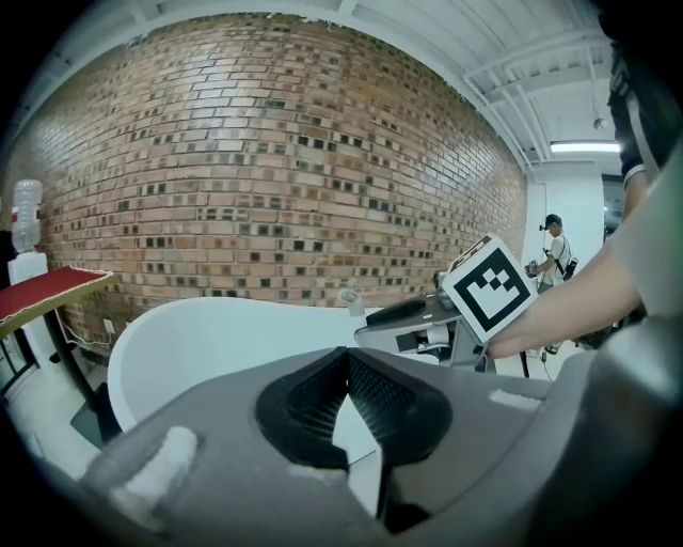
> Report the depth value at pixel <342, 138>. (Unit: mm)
The depth is 655 mm.
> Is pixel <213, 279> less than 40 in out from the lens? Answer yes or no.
yes
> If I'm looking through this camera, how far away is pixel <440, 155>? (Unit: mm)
Approximately 870 mm.
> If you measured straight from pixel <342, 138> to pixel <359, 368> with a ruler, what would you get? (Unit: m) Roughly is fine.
Somewhere around 0.90 m.
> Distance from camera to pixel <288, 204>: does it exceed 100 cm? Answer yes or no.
no
